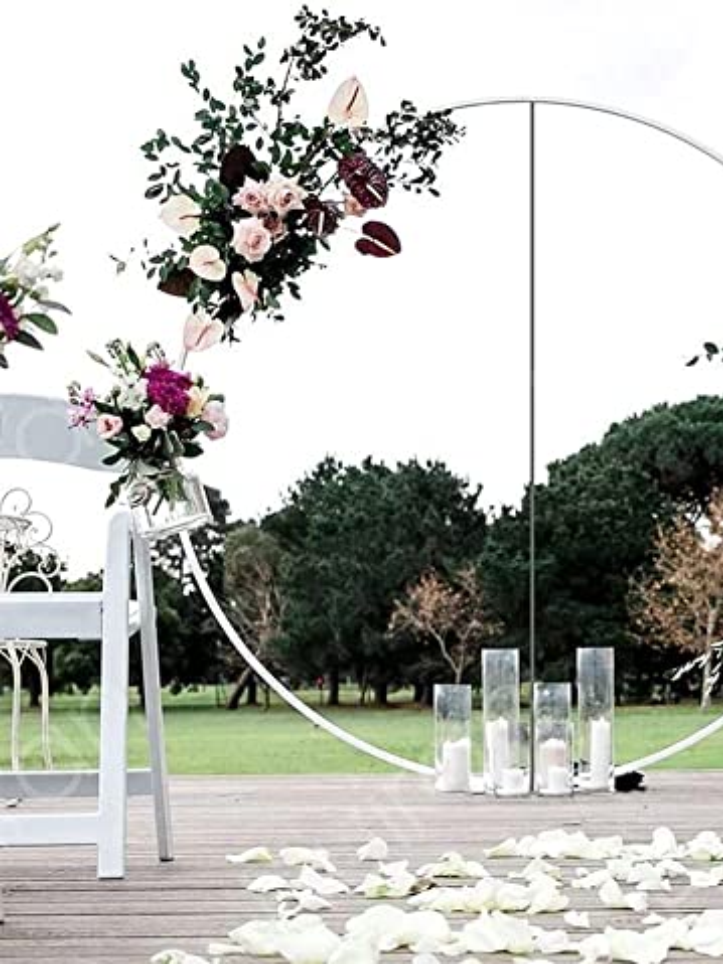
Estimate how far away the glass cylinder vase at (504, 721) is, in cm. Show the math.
Edge pixels: (502, 649), (507, 795)
Physical size: about 33.4 cm
Size in pixels = sqrt((507 - 502)^2 + (795 - 649)^2) = 146 px
Focal length: about 1900 px
Distance from the camera = focal length * physical size / size in pixels = 1900 * 33.4 / 146 = 434.7 cm
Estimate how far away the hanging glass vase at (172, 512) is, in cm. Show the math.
Edge pixels: (135, 526), (205, 491)
Physical size: about 13.5 cm
Size in pixels = sqrt((205 - 135)^2 + (526 - 491)^2) = 78 px
Distance from the camera = focal length * physical size / size in pixels = 1900 * 13.5 / 78 = 328.8 cm
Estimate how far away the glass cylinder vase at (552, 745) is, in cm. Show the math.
Edge pixels: (553, 682), (552, 795)
Physical size: about 25.6 cm
Size in pixels = sqrt((553 - 552)^2 + (795 - 682)^2) = 113 px
Distance from the camera = focal length * physical size / size in pixels = 1900 * 25.6 / 113 = 430.4 cm
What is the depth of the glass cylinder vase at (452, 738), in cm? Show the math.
Edge pixels: (452, 684), (452, 792)
Physical size: about 24.8 cm
Size in pixels = 792 - 684 = 108 px
Distance from the camera = focal length * physical size / size in pixels = 1900 * 24.8 / 108 = 436.3 cm
